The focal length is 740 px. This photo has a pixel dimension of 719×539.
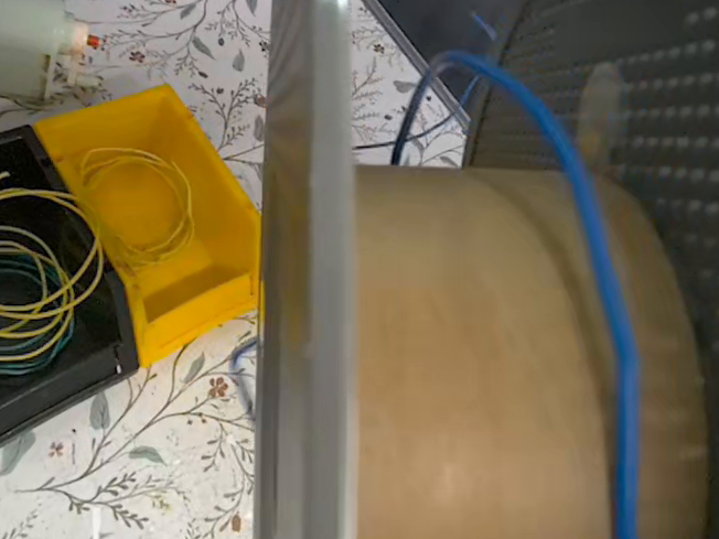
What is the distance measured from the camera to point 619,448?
0.368 feet

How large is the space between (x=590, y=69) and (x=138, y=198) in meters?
0.518

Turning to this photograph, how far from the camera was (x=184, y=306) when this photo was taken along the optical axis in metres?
0.543

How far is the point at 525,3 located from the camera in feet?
0.579

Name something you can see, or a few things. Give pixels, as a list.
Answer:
- thin flange (302,235)
- core (479,420)
- blue cable (624,409)

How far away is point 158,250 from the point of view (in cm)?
59.8

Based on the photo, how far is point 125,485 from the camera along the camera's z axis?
51.0 cm

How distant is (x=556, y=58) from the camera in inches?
6.44

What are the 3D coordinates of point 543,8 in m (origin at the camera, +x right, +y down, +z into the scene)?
(0.041, -0.056, 0.170)

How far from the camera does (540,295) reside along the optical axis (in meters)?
0.118

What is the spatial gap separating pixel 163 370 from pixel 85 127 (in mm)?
184

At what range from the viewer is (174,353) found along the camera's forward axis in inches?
22.42

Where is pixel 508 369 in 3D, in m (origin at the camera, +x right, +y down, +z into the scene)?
(0.021, 0.013, 0.113)

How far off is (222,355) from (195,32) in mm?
333
